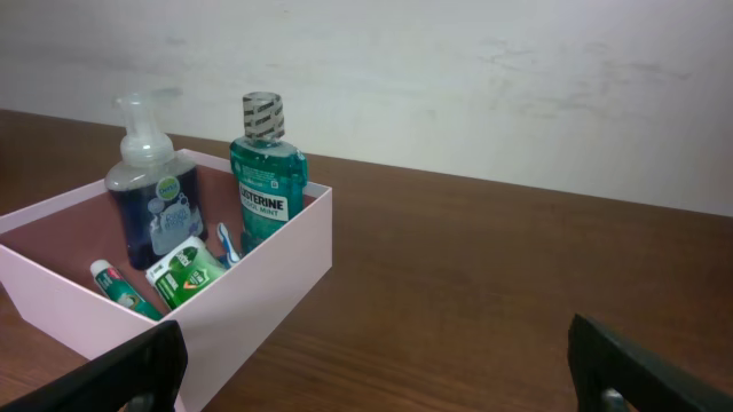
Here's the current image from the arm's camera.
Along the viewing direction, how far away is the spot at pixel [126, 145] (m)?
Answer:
0.331
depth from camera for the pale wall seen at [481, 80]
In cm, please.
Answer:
54.0
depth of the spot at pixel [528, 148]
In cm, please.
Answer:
56.5
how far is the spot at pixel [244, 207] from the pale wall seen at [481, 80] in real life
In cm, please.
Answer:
38.8
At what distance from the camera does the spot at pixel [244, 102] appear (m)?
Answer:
0.299
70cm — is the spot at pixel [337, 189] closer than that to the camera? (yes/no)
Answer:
yes
